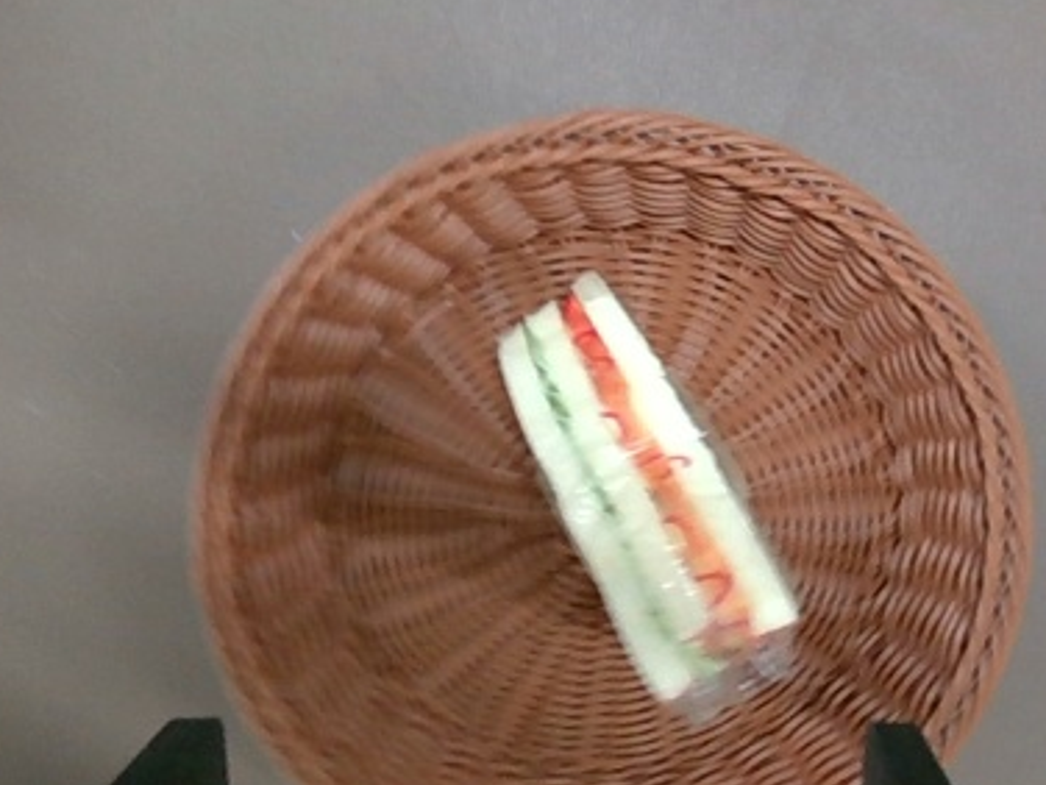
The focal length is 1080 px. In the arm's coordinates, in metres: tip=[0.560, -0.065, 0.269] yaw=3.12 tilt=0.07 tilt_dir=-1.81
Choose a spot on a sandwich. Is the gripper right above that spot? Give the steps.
Sandwich: pixel (646, 485)
Going straight down, the gripper lands at: (582, 511)
Offset right in the image ≈ 0.020 m
Offset up in the image ≈ 0.007 m
Image right, in the arm's axes = (cos(yaw), sin(yaw)) = (cos(3.12), sin(3.12)) = (-1.000, 0.022)
Image up, in the arm's axes = (-sin(yaw), cos(yaw)) = (-0.022, -1.000)
Move = offset right · image right + offset up · image up = 0.020 · (-1.000, 0.022) + 0.007 · (-0.022, -1.000) = (-0.020, -0.007) m
Goal = tip + move = (0.560, -0.065) + (-0.020, -0.007) = (0.540, -0.072) m
Distance to move = √((-0.020)² + (-0.007)²) = 0.021 m
Lined up (within 0.02 m)? 0.021 ≥ 0.02, so no
